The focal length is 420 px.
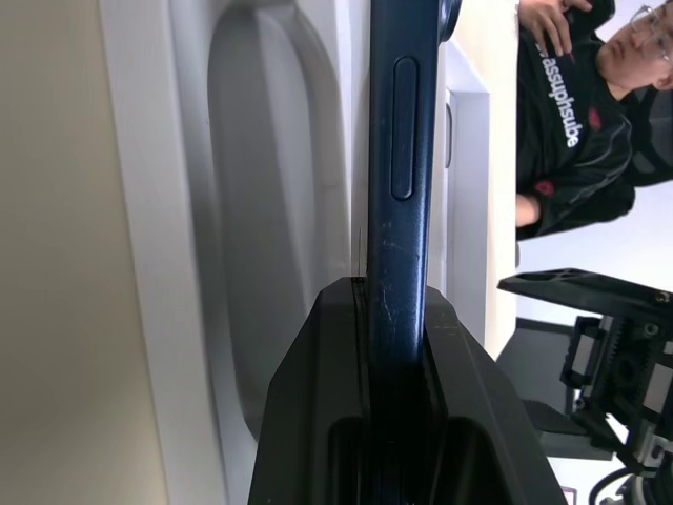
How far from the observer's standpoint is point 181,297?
3.51 inches

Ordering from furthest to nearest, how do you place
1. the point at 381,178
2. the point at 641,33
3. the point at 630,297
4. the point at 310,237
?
the point at 641,33 > the point at 630,297 > the point at 310,237 > the point at 381,178

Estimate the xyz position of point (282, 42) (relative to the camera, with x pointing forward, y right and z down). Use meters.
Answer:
(0.108, -0.014, -0.056)

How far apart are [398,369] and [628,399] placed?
0.581ft

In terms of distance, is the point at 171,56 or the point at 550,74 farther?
the point at 550,74

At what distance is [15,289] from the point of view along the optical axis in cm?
7.1

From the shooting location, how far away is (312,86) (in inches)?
4.49

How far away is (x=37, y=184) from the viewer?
0.073m

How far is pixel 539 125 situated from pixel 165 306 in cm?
104.8

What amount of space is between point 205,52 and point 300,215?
0.157ft

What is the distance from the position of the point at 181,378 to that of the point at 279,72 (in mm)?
80

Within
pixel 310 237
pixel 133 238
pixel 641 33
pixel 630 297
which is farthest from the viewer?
pixel 641 33

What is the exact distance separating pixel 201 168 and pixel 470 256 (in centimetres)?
24.9

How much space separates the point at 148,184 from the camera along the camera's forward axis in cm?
8.6

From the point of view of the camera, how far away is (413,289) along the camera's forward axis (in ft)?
0.209

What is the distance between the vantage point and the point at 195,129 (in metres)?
0.088

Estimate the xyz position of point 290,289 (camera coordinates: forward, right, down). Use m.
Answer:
(0.117, -0.013, 0.010)

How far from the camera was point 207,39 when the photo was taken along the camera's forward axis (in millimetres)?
92

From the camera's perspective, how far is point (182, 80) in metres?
0.083

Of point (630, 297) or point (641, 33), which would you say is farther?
point (641, 33)

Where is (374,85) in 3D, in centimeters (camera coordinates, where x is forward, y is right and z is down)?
(6.2, 0.6, -2.5)

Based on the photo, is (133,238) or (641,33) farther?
(641,33)
